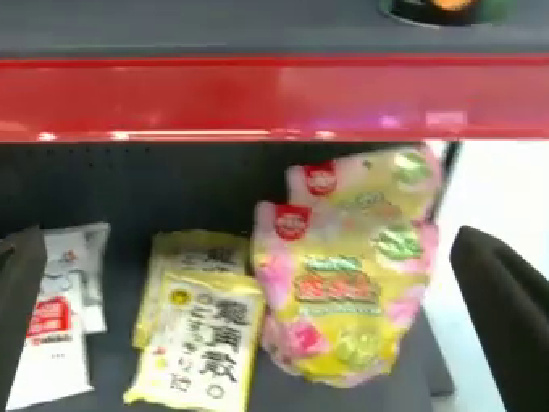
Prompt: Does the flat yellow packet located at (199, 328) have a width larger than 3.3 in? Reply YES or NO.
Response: YES

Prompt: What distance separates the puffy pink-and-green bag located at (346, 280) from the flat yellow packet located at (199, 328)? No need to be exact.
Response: 8 in

